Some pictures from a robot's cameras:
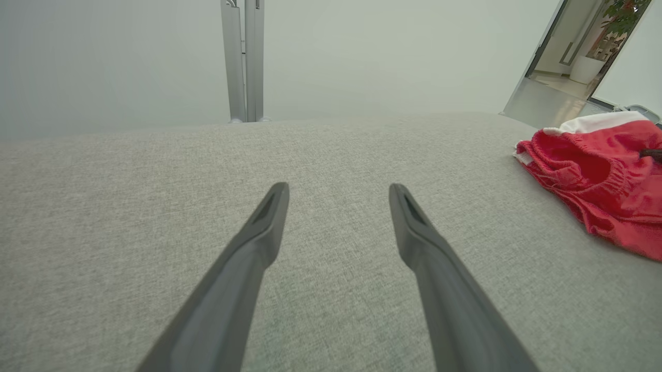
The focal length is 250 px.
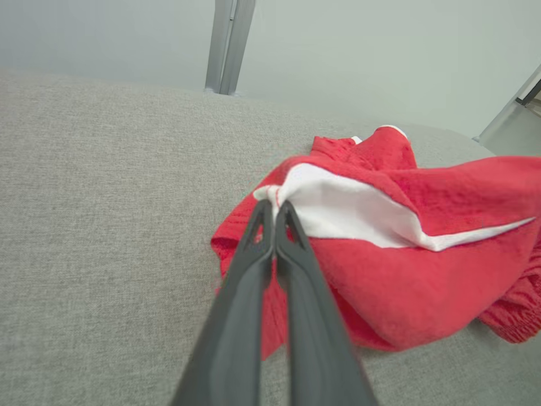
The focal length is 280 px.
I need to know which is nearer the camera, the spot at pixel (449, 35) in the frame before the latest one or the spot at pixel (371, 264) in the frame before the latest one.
the spot at pixel (371, 264) in the frame before the latest one
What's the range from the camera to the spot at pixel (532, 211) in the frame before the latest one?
about 8.8 inches
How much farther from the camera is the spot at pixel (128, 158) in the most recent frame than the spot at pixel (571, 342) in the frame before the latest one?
3.3 inches
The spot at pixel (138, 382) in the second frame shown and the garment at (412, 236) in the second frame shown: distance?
about 6.2 inches
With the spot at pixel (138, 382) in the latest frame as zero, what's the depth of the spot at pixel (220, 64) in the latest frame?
about 18.8 inches
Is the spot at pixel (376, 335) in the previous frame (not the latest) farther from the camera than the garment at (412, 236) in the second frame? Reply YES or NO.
NO
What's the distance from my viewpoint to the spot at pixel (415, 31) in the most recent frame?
about 26.4 inches
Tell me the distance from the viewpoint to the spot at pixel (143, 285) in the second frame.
about 6.1 inches
